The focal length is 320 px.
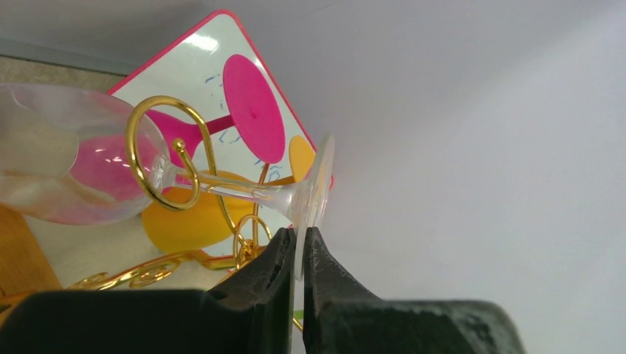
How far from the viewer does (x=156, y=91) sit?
44.1 cm

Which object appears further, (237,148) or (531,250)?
(531,250)

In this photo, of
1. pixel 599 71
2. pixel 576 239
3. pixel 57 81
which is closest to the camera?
pixel 57 81

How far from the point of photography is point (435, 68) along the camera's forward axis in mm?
614

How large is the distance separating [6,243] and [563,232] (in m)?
0.892

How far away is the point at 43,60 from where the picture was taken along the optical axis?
1.436 feet

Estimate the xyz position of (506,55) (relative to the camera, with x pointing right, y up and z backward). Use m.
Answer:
(0.351, 0.231, -0.582)

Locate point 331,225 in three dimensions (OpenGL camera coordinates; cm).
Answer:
(3.2, -10.5, -73.8)

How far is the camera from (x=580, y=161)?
0.606 metres

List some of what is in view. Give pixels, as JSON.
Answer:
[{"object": "clear wine glass", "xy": [59, 162]}]

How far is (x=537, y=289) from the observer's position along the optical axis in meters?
0.685

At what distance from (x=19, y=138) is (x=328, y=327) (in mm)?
164

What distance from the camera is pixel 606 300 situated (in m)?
0.662

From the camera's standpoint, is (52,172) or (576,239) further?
(576,239)

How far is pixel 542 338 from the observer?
70.8 centimetres

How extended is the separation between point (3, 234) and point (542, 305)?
926 millimetres

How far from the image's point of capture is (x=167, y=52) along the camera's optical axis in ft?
1.410

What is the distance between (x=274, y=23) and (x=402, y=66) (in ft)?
0.875
